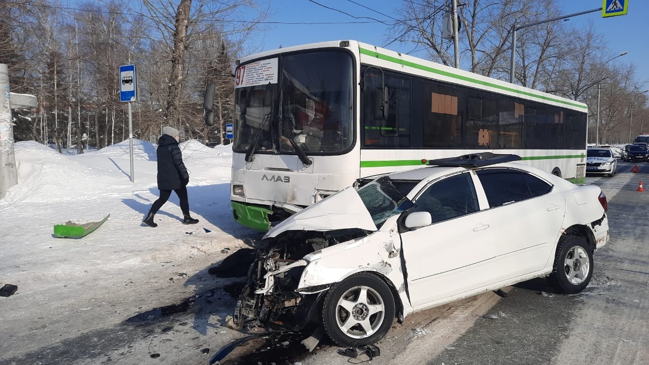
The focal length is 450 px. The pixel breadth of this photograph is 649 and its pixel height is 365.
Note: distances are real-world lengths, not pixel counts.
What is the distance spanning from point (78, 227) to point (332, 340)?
5.51 metres

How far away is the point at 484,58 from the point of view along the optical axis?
27.8m

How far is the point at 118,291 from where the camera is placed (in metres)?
5.48

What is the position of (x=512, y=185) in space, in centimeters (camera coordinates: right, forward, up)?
(208, 497, -3)

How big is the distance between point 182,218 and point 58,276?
3.44m

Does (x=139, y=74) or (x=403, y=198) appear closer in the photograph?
(x=403, y=198)

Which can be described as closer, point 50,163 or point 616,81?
point 50,163

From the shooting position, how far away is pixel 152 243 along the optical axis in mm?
7359

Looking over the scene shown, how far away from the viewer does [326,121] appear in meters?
6.46

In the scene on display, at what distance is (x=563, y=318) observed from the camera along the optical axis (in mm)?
4477

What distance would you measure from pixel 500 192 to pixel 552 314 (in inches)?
52.7

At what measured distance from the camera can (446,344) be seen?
391 centimetres

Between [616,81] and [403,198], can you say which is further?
[616,81]

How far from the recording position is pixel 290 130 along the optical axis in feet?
22.3

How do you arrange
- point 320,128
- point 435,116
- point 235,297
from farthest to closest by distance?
1. point 435,116
2. point 320,128
3. point 235,297

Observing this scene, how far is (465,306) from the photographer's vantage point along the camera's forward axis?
190 inches

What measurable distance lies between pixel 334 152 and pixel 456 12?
13.0 m

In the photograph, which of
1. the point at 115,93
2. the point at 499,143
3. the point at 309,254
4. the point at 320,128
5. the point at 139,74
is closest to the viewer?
the point at 309,254

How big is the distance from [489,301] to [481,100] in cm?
578

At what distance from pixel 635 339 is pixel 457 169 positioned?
2172 millimetres

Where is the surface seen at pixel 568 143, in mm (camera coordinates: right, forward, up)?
(7587, 13984, 1221)

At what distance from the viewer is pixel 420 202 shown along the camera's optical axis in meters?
4.41

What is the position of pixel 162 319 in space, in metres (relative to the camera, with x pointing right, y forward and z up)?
(-1.65, 4.58, -1.39)
